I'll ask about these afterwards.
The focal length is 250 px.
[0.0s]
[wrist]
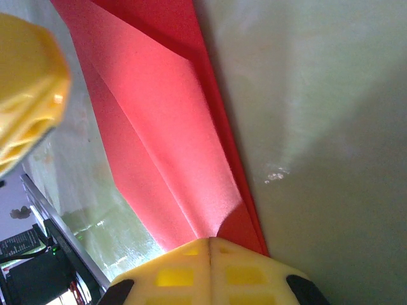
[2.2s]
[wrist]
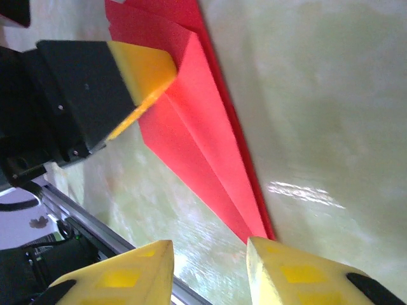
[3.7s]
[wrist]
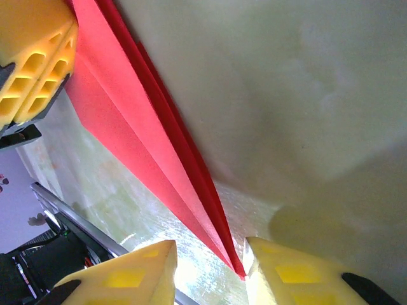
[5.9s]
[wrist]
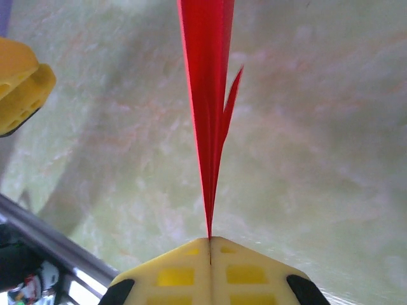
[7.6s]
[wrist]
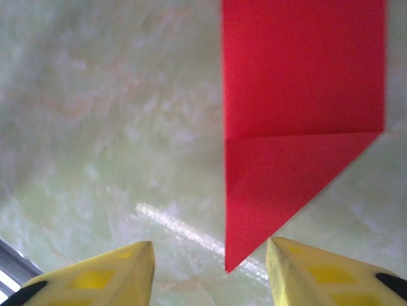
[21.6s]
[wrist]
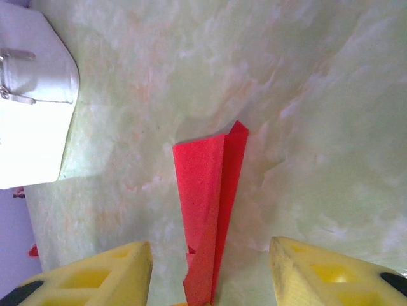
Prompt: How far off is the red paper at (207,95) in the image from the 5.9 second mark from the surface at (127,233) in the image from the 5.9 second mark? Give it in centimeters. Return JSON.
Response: {"value_cm": 24.0}

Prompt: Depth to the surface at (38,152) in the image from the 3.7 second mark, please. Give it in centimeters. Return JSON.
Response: {"value_cm": 33.4}

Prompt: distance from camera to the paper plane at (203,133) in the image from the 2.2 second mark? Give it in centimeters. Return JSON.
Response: {"value_cm": 14.9}

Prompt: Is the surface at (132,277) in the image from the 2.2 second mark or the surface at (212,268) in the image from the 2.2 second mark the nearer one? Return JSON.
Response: {"value": "surface at (132,277) in the image from the 2.2 second mark"}

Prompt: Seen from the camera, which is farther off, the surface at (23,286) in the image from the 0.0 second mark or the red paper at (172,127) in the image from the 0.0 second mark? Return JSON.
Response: {"value": "surface at (23,286) in the image from the 0.0 second mark"}

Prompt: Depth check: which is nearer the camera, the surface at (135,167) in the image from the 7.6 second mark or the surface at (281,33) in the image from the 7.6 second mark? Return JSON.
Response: {"value": "surface at (281,33) in the image from the 7.6 second mark"}

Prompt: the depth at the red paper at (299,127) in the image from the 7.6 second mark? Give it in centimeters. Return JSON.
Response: {"value_cm": 16.2}

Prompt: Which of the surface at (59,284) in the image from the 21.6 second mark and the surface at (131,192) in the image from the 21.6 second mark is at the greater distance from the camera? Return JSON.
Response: {"value": "surface at (131,192) in the image from the 21.6 second mark"}

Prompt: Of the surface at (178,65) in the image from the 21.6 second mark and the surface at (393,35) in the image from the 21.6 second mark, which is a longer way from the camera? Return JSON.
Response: {"value": "surface at (178,65) in the image from the 21.6 second mark"}

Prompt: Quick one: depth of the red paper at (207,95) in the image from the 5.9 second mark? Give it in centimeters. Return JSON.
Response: {"value_cm": 10.1}

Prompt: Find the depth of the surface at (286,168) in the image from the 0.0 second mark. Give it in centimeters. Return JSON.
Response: {"value_cm": 6.3}

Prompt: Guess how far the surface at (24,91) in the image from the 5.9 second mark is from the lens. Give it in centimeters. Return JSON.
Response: {"value_cm": 18.6}

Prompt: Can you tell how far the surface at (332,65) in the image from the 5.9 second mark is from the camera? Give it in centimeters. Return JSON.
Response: {"value_cm": 19.3}

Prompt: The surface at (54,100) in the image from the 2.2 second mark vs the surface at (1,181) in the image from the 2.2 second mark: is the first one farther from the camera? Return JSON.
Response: {"value": true}

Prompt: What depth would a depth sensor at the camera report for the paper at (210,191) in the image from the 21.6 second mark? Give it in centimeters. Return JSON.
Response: {"value_cm": 20.7}

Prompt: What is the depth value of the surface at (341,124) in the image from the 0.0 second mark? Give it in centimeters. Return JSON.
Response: {"value_cm": 5.1}

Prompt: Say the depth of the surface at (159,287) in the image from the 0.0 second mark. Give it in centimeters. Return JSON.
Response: {"value_cm": 6.1}

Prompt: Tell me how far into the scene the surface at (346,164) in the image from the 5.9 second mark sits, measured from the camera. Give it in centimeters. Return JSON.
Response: {"value_cm": 18.3}

